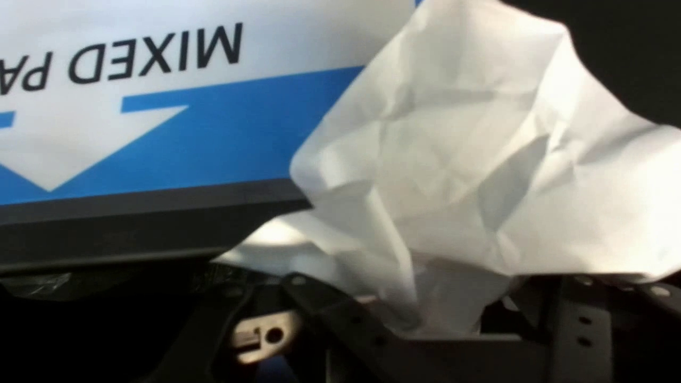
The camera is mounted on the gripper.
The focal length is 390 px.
Is the camera more than 0.048 m away from the point at (250, 288)? Return a boolean. true
What distance separates the point at (76, 89) from the camera? Measure in m. Round it. Just the number. 0.14
Can you tell how far the point at (113, 244) is from the camera? Measure in m. Round it. Just the number. 0.13
What's the distance to the point at (194, 108) from the camera position? Measure in m. Round it. Just the number. 0.13
How far back from the lens is the point at (227, 52)? Measure in m. Round it. Just the number. 0.14
Check whether the distance from the camera to the point at (270, 257) exceeds 0.05 m. Return a boolean. true
How far away does the point at (85, 80) sit from the point where this was shot? Measure in m. Round it. Just the number. 0.14
